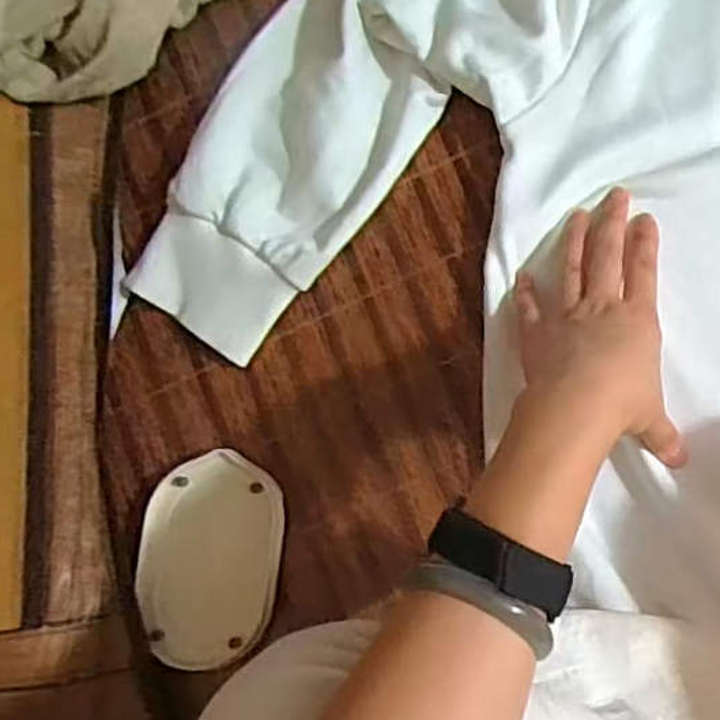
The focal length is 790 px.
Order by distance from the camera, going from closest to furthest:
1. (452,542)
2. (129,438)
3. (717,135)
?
(452,542)
(717,135)
(129,438)

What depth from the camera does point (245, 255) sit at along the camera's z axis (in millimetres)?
542

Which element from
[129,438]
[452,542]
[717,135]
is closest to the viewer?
[452,542]

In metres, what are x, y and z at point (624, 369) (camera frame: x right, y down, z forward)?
(0.126, 0.004, 0.360)

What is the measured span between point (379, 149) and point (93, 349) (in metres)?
0.220

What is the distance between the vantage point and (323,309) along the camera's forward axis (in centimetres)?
53.9

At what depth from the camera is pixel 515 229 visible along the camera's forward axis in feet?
1.620

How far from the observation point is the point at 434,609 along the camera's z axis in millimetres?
317

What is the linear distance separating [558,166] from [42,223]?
0.327m

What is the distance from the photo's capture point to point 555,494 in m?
0.331

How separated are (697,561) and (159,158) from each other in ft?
1.446

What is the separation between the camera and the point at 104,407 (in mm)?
554

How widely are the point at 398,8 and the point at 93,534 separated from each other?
0.372 metres

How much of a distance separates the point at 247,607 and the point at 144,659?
65 mm

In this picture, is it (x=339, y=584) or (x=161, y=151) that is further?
(x=161, y=151)

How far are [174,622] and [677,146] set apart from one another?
1.404ft

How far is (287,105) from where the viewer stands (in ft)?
1.842

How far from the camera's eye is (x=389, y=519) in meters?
0.498

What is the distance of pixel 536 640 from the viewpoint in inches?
12.59

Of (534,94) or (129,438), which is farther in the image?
(129,438)

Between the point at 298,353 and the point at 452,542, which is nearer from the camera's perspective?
the point at 452,542

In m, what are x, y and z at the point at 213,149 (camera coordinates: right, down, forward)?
(-0.084, -0.133, 0.562)

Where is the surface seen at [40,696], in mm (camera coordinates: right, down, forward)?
(-170, 191, 495)
